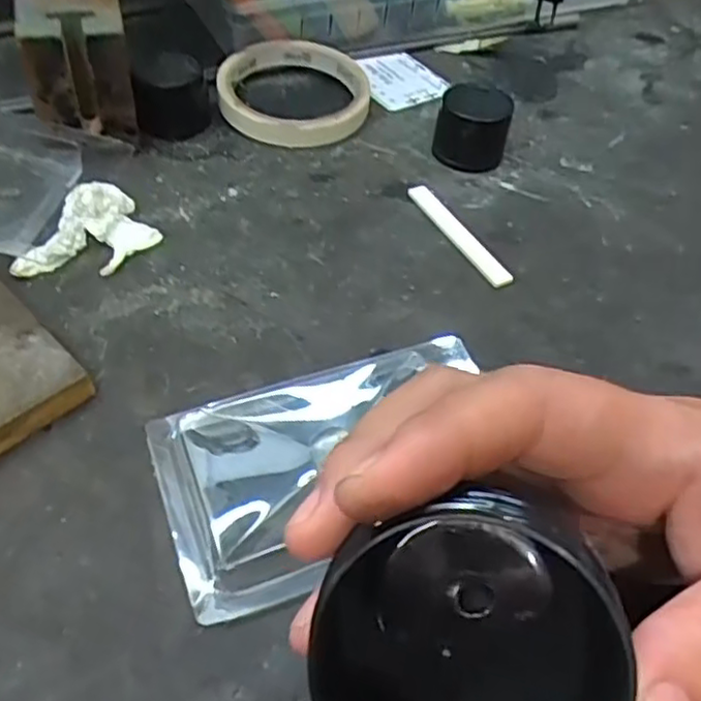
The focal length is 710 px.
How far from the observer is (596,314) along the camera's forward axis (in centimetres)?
33.5

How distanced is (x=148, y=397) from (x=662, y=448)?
19.6cm

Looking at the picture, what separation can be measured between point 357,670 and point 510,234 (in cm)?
24.9

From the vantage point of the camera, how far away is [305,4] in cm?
45.8

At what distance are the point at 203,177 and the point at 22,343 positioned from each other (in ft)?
0.49

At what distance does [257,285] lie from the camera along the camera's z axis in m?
0.34

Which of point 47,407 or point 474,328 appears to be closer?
point 47,407

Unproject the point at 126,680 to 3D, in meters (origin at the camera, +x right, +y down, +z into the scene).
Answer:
(-0.068, 0.101, 0.217)

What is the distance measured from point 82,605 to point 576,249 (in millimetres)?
277

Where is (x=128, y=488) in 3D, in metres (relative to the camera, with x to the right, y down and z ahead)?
(-0.081, 0.050, 0.260)

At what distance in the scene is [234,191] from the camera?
38.2 centimetres

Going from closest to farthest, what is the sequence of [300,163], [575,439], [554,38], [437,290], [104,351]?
[575,439]
[104,351]
[437,290]
[300,163]
[554,38]

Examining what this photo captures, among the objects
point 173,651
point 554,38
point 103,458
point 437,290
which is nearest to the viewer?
point 173,651

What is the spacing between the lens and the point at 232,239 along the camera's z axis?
13.98 inches

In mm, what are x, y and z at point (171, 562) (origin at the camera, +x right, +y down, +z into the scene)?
(-61, 72, 241)

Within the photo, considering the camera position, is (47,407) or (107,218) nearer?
(47,407)

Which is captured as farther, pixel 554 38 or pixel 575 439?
pixel 554 38

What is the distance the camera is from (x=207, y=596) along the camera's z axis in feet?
0.76

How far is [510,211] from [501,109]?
62 millimetres

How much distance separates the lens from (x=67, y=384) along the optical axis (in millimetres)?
273

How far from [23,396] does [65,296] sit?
7.0 cm

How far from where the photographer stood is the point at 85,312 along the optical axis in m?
0.32

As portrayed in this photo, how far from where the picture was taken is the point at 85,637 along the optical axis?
22.5 cm
